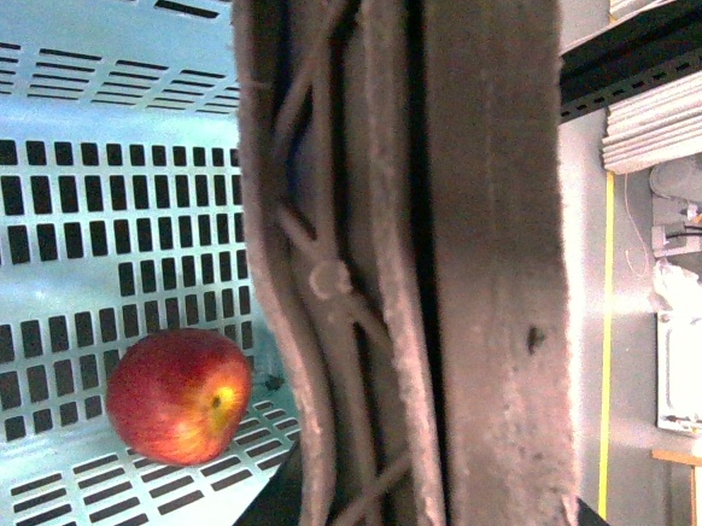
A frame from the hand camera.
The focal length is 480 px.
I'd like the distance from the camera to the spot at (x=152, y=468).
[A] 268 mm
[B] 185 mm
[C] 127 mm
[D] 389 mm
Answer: [A] 268 mm
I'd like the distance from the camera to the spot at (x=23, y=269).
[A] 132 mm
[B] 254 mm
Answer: [B] 254 mm
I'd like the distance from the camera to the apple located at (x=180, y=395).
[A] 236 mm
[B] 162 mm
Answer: [A] 236 mm
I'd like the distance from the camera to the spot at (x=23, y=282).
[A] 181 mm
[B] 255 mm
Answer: [B] 255 mm
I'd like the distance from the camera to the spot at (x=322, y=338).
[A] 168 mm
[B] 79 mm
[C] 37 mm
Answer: [B] 79 mm
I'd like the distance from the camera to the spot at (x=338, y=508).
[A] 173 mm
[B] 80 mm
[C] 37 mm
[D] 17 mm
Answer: [B] 80 mm
